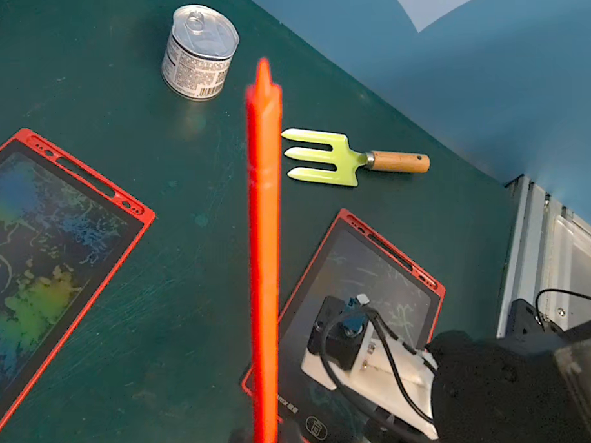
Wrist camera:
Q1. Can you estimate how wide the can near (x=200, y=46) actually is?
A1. about 6.7 cm

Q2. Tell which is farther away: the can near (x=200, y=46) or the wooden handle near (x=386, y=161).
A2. the wooden handle

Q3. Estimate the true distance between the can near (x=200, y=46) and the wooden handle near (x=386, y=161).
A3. about 25.3 cm

